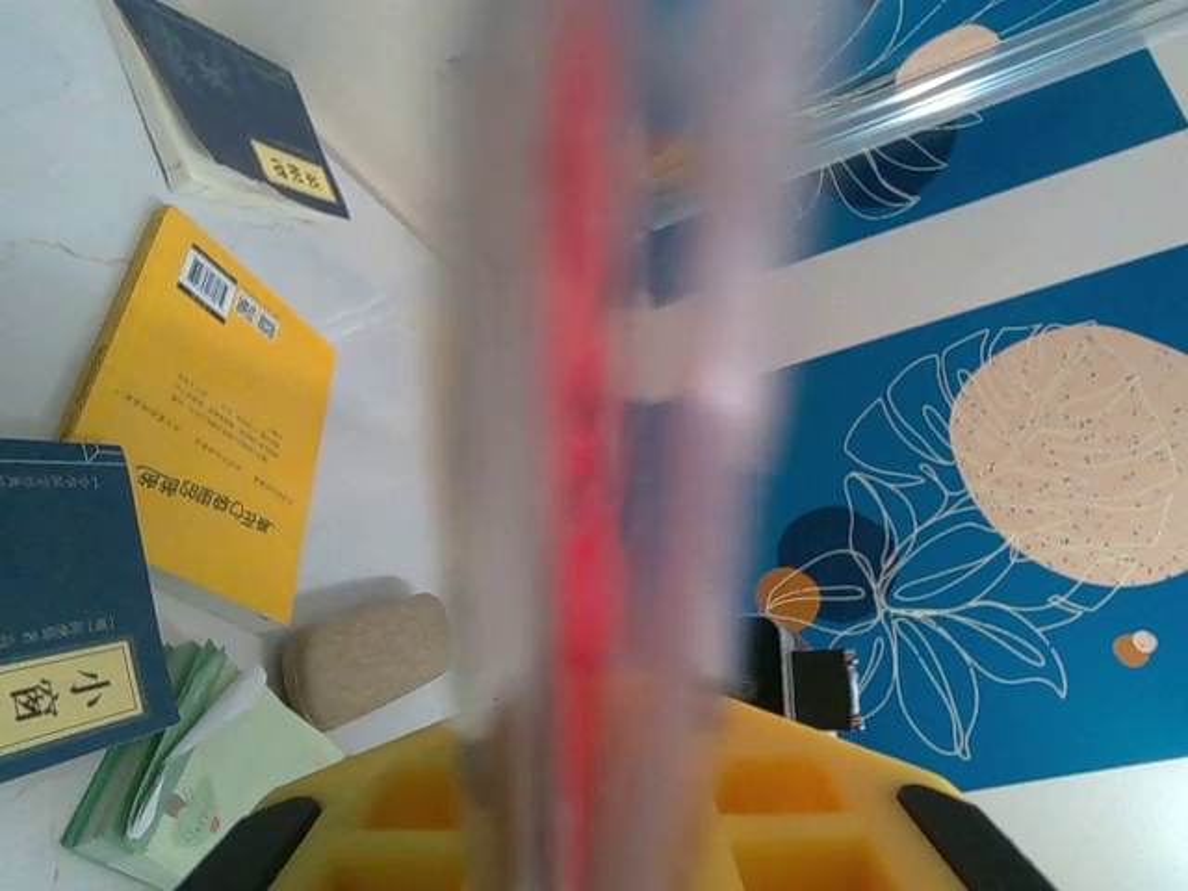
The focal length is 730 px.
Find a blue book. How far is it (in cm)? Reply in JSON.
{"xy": [84, 676], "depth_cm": 27.9}
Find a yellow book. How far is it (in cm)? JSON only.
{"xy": [208, 375], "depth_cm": 40.1}
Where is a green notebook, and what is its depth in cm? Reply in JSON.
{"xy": [171, 789], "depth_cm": 30.0}
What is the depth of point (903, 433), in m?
0.71
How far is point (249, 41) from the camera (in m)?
0.56
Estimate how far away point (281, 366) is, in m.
0.46
